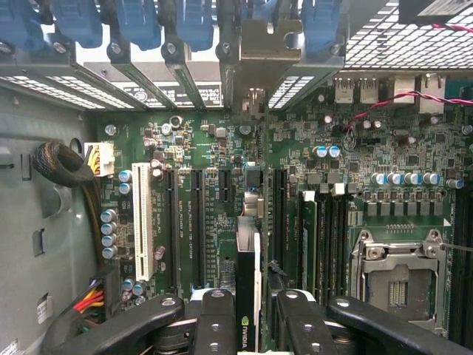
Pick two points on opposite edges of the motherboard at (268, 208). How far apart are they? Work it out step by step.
True span ≈ 27.3 cm
Endpoints: (101, 204), (454, 213)
Apparent span = √((454 - 101)² + (213 - 204)²) = 353 px
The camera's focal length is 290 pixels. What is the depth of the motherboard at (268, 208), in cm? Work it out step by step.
Depth = focal length × true span / apparent span = 290 × 27.3 / 353 = 22.4 cm
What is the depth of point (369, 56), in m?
0.159
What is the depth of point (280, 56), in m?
0.103
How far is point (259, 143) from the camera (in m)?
0.219
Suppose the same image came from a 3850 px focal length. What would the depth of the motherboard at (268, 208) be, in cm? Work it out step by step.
Depth = focal length × true span / apparent span = 3850 × 27.3 / 353 = 297.7 cm
